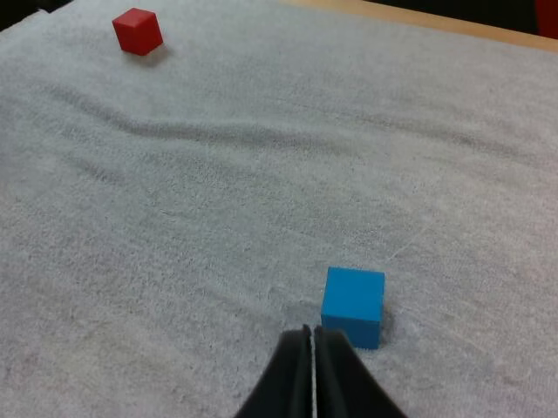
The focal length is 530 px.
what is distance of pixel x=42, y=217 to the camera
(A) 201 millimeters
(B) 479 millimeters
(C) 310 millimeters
B
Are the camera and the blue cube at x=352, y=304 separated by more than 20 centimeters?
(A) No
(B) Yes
B
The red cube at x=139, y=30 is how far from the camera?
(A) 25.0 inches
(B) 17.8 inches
A
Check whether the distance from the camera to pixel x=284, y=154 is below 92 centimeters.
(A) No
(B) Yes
B
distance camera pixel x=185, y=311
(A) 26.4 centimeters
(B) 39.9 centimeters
B
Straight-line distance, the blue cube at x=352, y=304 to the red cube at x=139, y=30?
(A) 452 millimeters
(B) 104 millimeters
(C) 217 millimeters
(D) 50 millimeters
A
